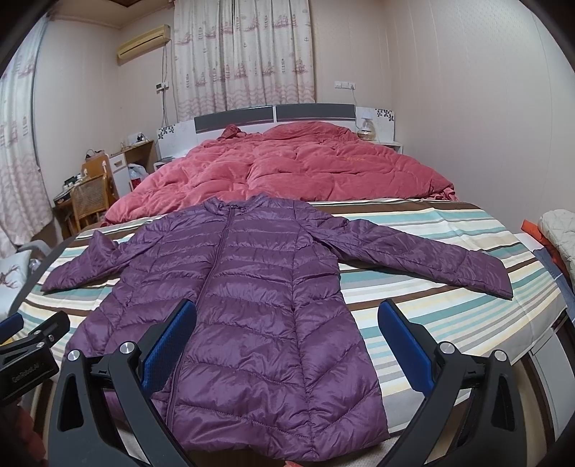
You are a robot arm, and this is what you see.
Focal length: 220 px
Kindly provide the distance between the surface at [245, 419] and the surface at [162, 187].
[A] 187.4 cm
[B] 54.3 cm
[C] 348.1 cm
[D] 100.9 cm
D
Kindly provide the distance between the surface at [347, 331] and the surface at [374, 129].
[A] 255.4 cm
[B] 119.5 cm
A
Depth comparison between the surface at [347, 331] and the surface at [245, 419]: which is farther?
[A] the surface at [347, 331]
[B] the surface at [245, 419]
A
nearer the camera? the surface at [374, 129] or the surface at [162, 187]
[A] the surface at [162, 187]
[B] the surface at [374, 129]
A
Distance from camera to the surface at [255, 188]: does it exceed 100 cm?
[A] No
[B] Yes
A
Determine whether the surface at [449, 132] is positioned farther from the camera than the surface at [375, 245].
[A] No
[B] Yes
B
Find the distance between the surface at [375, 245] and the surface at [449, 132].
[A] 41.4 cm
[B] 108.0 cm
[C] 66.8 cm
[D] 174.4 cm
D
